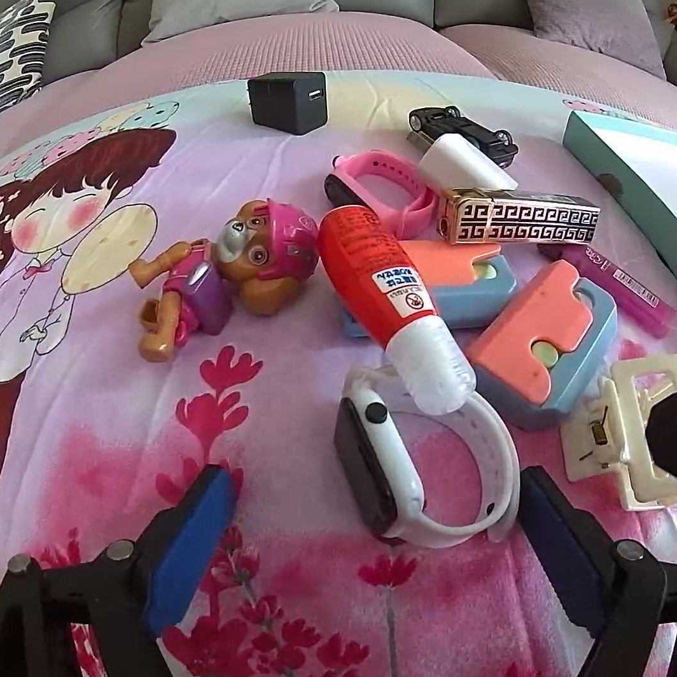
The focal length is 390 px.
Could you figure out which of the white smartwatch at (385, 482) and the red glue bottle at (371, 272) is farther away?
The red glue bottle
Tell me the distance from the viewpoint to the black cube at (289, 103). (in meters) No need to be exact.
~0.21 meters
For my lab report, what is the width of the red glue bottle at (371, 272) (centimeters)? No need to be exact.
~2 centimeters
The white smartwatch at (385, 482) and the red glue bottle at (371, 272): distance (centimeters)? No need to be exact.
~6 centimeters
